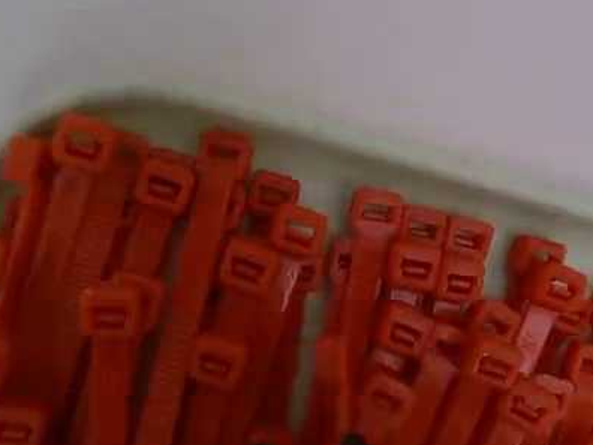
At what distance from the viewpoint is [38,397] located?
99 millimetres

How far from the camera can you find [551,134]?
0.393 ft

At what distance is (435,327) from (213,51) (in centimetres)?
6.6

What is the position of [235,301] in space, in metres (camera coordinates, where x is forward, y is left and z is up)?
(0.104, 0.011, -0.014)

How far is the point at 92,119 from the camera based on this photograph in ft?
0.322

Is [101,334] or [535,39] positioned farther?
[535,39]

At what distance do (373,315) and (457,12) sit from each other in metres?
0.063

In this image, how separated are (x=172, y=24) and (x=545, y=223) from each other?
0.270ft

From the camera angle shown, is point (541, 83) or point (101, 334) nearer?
point (101, 334)

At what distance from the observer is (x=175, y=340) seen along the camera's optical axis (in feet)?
0.332

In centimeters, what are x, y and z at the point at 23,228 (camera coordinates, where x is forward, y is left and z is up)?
(9.7, 4.5, -0.1)

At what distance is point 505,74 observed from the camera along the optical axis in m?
0.120

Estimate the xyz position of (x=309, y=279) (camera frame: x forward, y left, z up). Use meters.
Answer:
(0.107, -0.002, -0.011)

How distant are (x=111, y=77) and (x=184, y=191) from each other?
2.6 cm

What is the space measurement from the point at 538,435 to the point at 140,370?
0.250 ft

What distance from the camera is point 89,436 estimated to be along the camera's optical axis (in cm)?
9.9

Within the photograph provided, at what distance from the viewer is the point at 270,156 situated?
11.0cm

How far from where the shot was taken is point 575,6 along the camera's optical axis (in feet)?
0.404

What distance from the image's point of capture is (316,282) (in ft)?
0.353

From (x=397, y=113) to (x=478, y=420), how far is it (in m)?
0.061
